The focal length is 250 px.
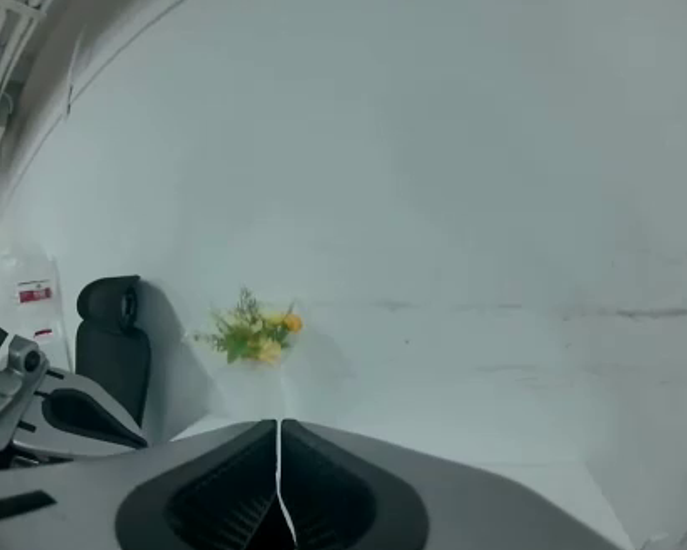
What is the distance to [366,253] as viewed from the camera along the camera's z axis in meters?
0.461

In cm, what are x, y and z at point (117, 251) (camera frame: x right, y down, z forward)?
(-72.2, -9.7, 62.0)

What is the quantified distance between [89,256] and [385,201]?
1.060 meters

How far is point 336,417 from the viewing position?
48.3 cm

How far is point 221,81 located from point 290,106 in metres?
0.232

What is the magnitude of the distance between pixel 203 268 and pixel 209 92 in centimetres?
45.8

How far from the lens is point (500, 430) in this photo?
41.7 cm

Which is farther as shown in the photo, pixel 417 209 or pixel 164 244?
pixel 164 244

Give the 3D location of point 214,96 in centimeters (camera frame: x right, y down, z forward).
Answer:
(-29.5, -46.1, 51.7)

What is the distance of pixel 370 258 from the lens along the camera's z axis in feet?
1.511

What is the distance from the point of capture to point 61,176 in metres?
0.733

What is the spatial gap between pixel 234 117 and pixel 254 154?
0.396ft

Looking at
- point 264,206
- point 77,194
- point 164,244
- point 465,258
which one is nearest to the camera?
point 465,258

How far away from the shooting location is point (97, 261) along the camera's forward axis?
2.154 ft

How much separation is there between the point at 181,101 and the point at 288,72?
0.328m

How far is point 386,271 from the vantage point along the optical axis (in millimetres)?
455

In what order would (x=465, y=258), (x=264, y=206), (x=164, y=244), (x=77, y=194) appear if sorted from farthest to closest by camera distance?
(x=77, y=194), (x=164, y=244), (x=264, y=206), (x=465, y=258)

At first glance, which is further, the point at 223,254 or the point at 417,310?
the point at 223,254

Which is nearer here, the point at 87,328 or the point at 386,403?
the point at 386,403

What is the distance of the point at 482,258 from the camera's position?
422 millimetres

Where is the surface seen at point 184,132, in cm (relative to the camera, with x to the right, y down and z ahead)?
(-39.3, -38.9, 53.9)

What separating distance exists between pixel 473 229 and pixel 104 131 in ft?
3.975

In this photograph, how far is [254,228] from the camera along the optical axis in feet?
1.658
